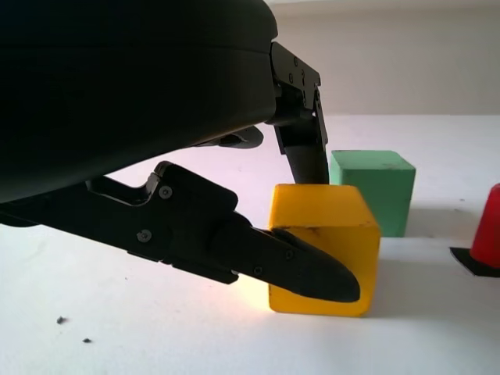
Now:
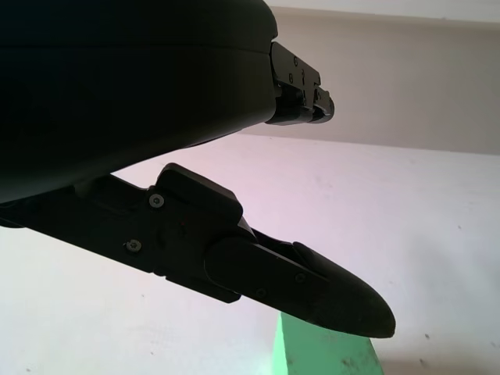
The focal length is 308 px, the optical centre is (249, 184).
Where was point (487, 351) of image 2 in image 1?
out of view
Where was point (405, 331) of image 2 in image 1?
[450, 198]
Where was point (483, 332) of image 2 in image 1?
out of view
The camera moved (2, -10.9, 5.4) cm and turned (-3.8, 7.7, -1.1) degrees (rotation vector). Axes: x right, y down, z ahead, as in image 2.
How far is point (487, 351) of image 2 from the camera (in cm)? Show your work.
Match in image 1: out of view, so can't triangulate
Depth by eye ~ 20.6 cm
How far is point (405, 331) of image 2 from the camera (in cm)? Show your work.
Match in image 1: (450, 198)
Lens distortion: small
Without the rotation = (450, 198) rotated by (3.8, -7.7, 1.1) degrees = (395, 180)
Parallax in y = 180 - 331 = -151 px
Pixels from centre = 180 - 184 = -4 px
Depth = (focal length * move down - pixels from centre * move ahead) / parallax = (308 * (-10.9) - (-4) * 5.4) / (-151) = (-3357.2 - (-21.6)) / (-151) = -3335.6 / (-151) = 22.1 cm
